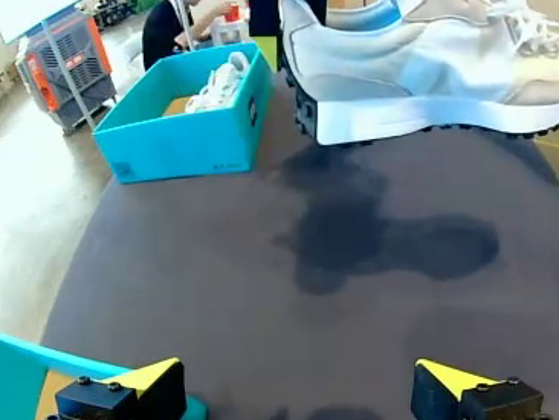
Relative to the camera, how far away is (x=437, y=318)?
1.181 feet

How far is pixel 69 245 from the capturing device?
5.734 ft

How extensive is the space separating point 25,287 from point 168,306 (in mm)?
1903

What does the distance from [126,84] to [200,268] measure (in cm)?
366.6

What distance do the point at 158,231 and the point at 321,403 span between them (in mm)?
386

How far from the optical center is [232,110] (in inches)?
19.86

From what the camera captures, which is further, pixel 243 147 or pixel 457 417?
pixel 243 147

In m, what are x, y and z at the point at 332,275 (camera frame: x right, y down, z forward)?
(0.071, 0.089, 0.429)

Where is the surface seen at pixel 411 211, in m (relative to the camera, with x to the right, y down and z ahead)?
(0.209, 0.000, 0.484)

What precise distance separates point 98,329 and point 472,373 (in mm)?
527

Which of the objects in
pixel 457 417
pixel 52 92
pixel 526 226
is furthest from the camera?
pixel 52 92

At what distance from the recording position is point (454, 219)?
1.515 feet

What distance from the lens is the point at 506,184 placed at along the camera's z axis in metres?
0.498

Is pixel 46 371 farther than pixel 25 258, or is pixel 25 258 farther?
pixel 25 258

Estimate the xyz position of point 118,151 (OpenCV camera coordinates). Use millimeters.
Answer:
(-319, -121, 579)

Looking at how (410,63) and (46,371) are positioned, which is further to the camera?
(46,371)

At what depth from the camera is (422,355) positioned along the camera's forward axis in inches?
13.08

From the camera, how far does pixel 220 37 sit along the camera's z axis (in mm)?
1833

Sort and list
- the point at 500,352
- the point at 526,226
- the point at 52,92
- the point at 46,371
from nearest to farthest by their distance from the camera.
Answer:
1. the point at 500,352
2. the point at 46,371
3. the point at 526,226
4. the point at 52,92

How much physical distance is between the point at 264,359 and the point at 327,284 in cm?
13.0

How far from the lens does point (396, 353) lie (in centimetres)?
34.0

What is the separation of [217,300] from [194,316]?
0.131ft

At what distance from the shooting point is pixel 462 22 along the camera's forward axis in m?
0.163
